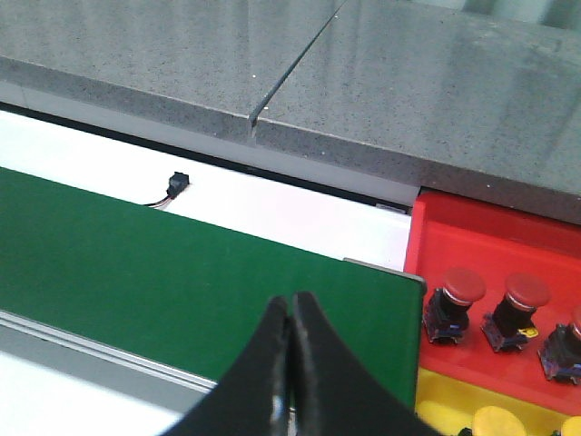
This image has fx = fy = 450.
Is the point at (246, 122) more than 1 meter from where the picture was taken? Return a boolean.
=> False
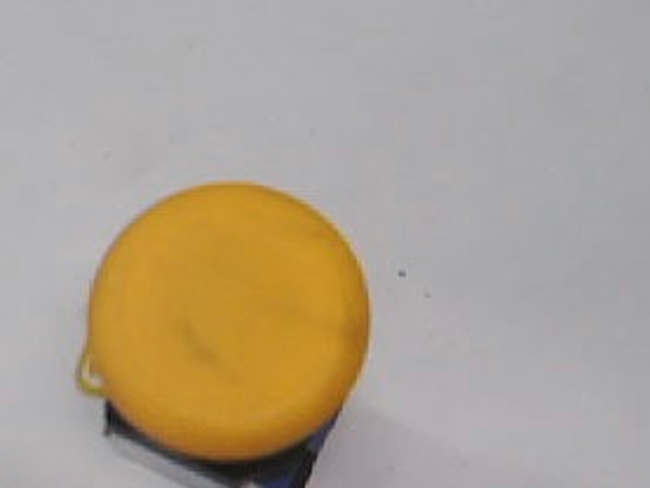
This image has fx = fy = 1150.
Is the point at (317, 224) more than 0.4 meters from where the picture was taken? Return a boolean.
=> False
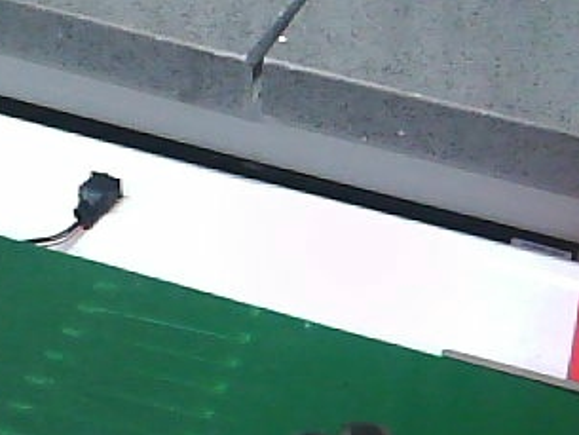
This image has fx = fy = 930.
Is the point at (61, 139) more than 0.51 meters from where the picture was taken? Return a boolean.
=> True
